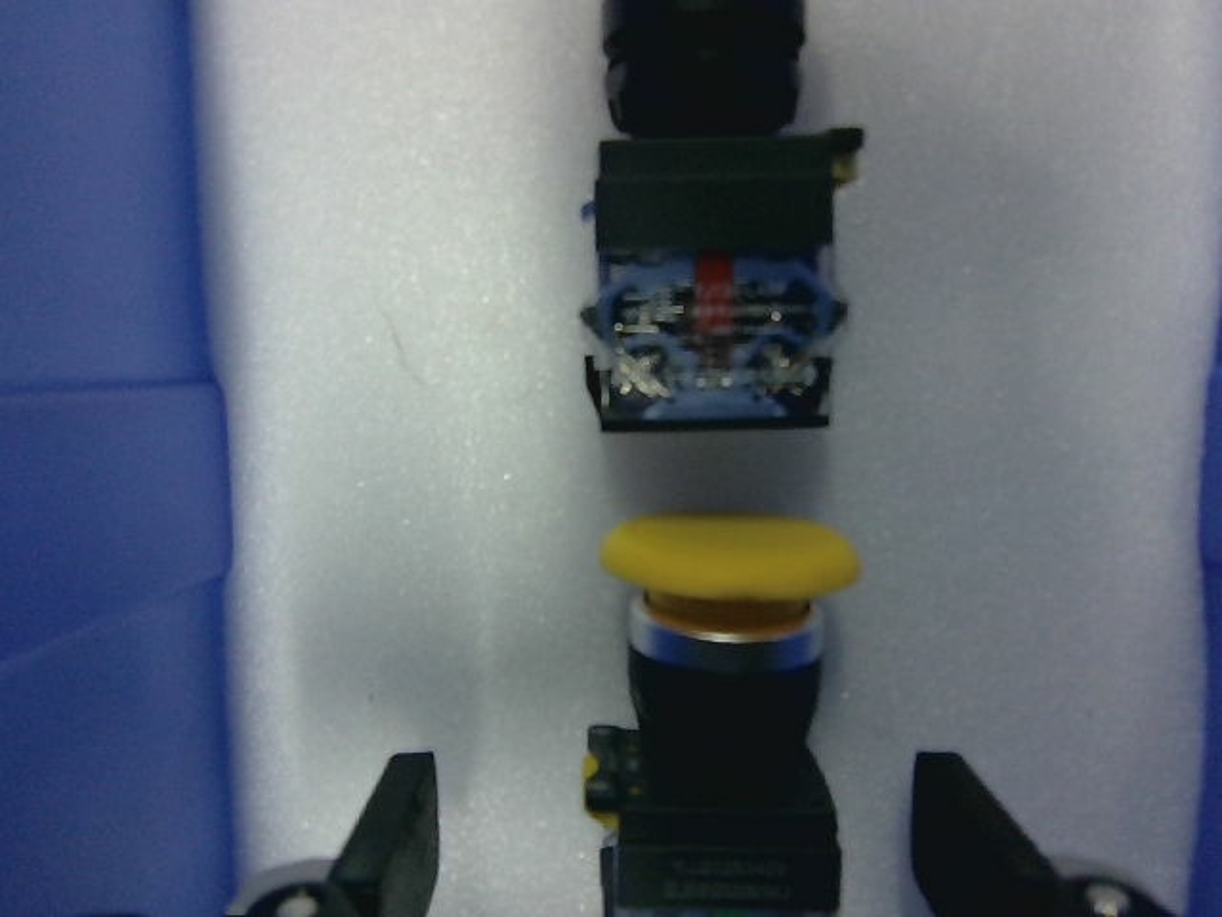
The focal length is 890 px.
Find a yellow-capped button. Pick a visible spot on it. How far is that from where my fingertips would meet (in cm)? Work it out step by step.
Where the fingertips would meet: pixel (684, 779), depth ≈ 16.0 cm
Yellow-capped button: pixel (722, 558), depth ≈ 13.0 cm
Ahead = object depth − fingertip depth = 13.0 − 16.0 = -3.0 cm
Right of the fingertips ≈ 0.3 cm
Down from the fingertips ≈ -4.3 cm
Total distance = √(ahead² + right² + down²) = √((-3.0)² + 0.3² + (-4.3)²) = 5.3 cm
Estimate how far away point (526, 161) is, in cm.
14.9
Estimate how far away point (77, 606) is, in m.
0.12
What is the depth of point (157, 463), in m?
0.13
